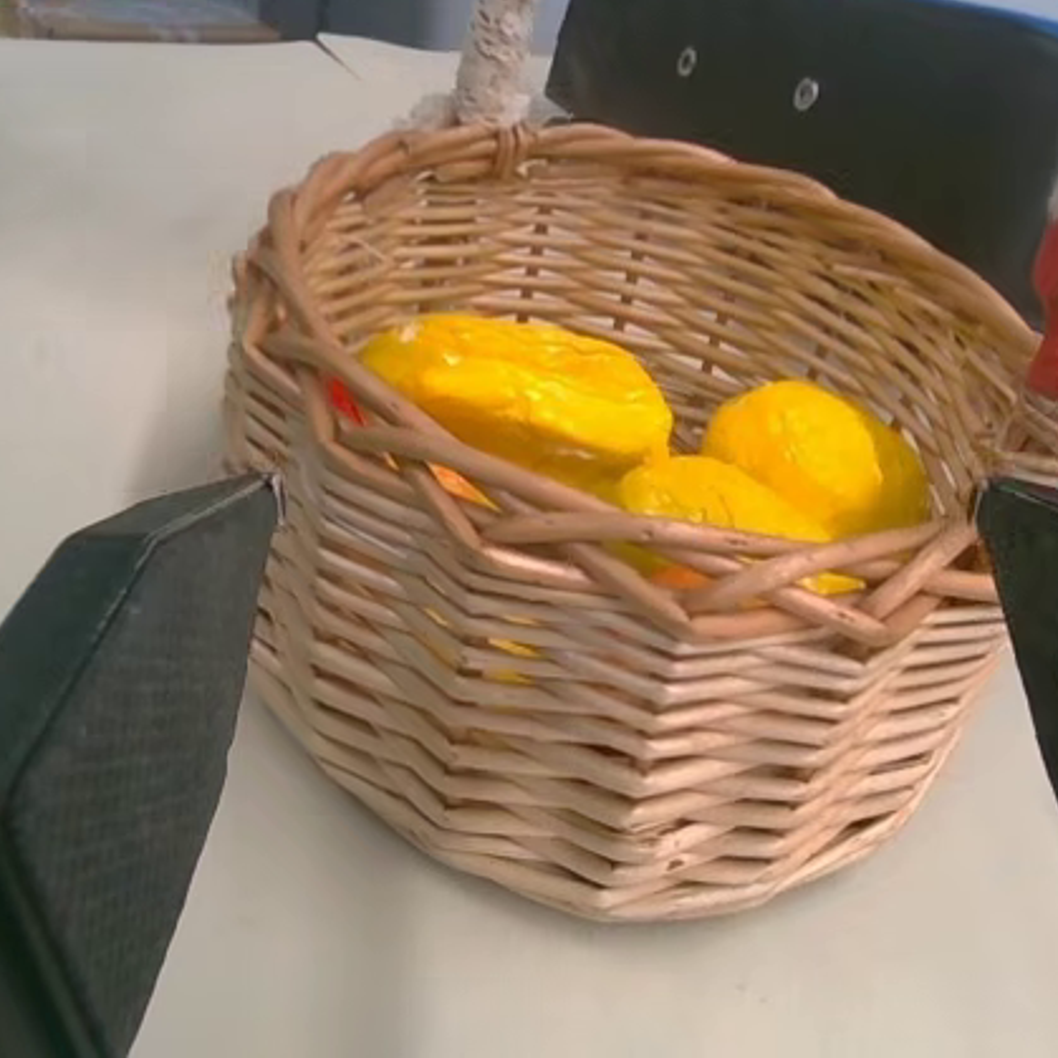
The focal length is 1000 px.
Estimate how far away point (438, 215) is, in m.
0.28
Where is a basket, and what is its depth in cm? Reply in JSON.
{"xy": [612, 743], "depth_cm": 15.6}
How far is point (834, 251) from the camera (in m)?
0.28
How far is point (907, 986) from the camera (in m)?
0.19
